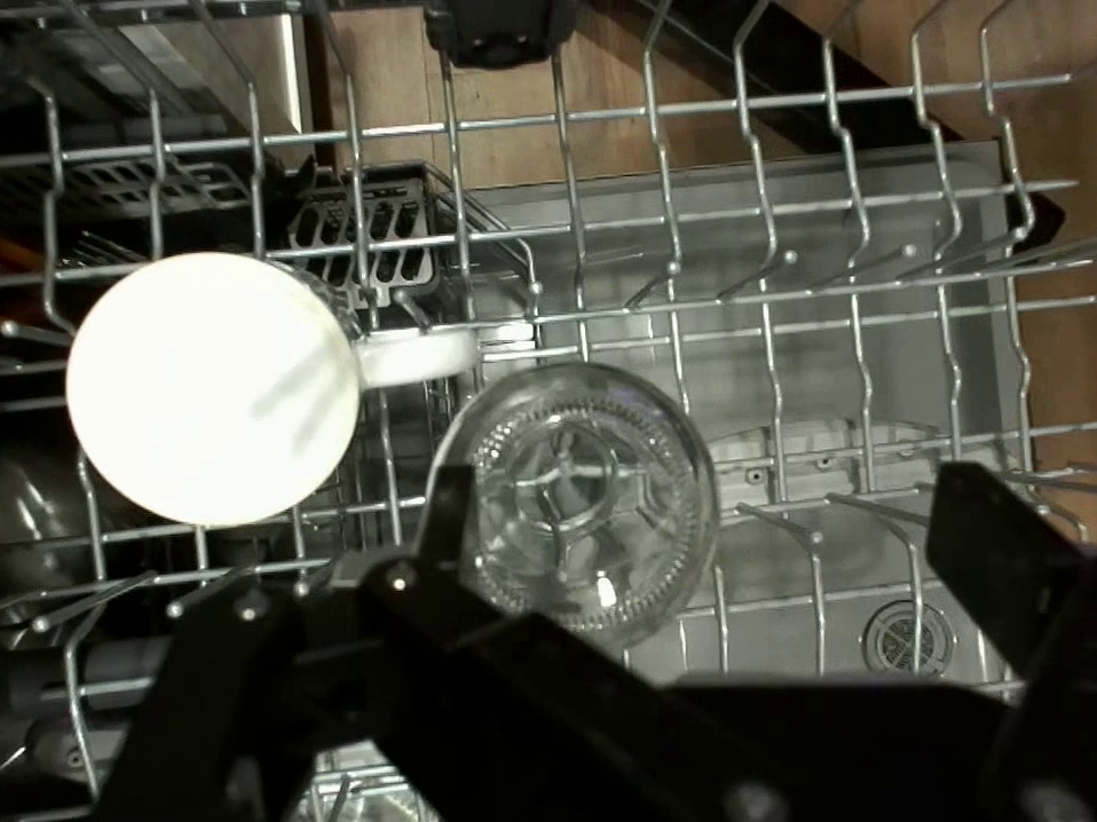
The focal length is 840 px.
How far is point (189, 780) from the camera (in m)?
0.080
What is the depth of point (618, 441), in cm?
20.8
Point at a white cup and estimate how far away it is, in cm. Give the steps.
Position in the image: (225, 368)
Edge pixels: (216, 524), (302, 273)
Size in the image = √((302 - 216)² + (524 - 273)²) = 265 px
True size ≈ 7.9 cm
Depth = focal length × true size / size in the image = 840 × 7.9 / 265 = 25.0 cm
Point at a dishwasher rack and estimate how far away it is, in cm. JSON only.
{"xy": [357, 519], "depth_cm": 36.3}
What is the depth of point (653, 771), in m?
0.073
